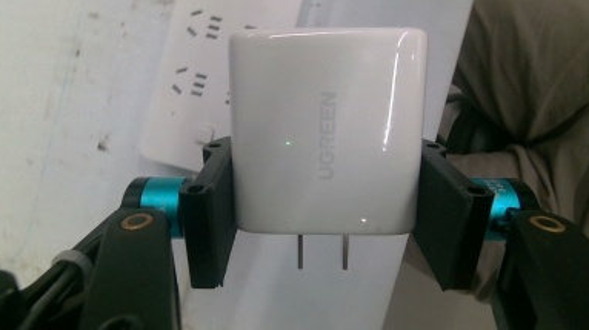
Prompt: For a vector drawn from the power strip to the white UGREEN wall charger in image coordinates, does its horizontal component point right or left?
Response: right

Prompt: Trimming the image from the bottom edge upward, which of the power strip or the white UGREEN wall charger stays visible longer?
Response: the power strip

Prompt: If the photo were rotated 180 degrees, which side of the power strip would the white UGREEN wall charger be on, left or right?
Response: left

Prompt: If a lamp at the camera lit two equally pale objects, which would get more light, the power strip or the white UGREEN wall charger?
Response: the white UGREEN wall charger

Prompt: If the true camera distance of the white UGREEN wall charger were mistakenly recorded as the distance of the power strip, would the recorded value for the power strip be too high or too low?
Response: too low

